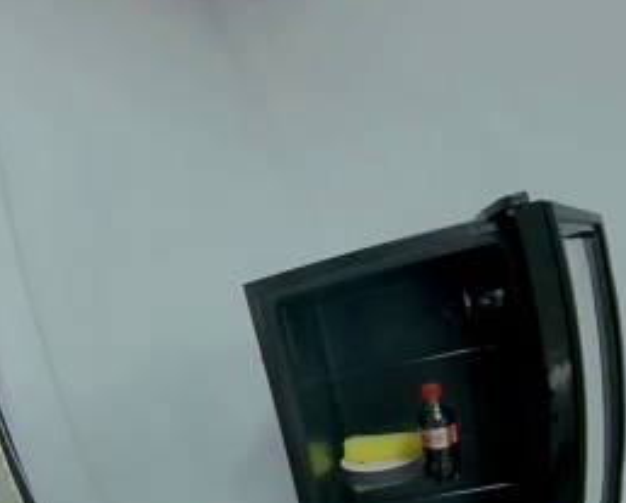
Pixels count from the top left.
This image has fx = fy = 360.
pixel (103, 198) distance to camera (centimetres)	80.8
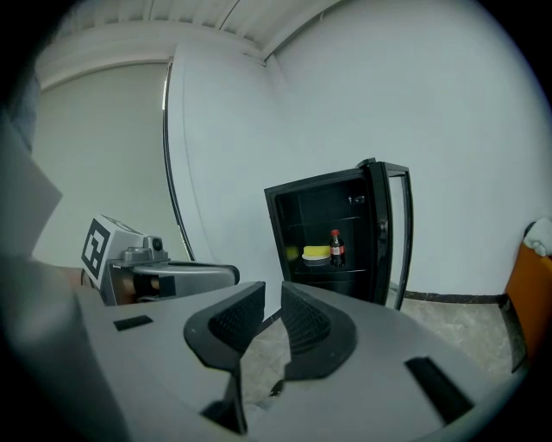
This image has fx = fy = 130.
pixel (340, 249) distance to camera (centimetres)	48.8
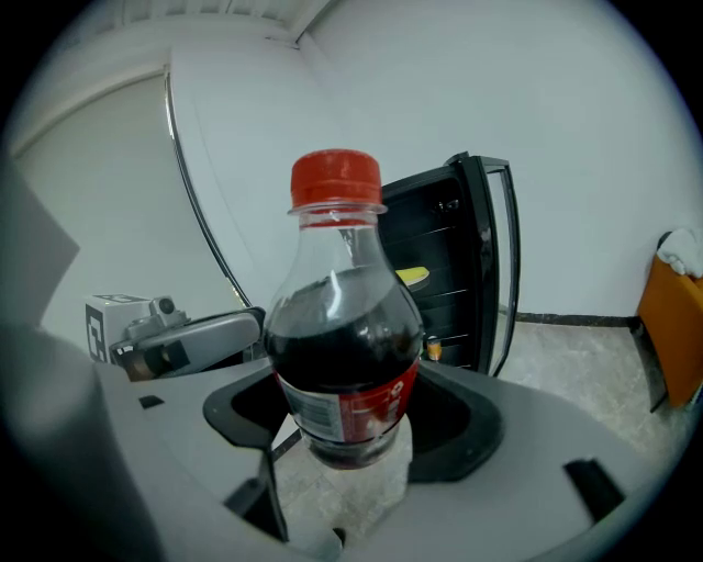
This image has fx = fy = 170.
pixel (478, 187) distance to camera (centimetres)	29.6
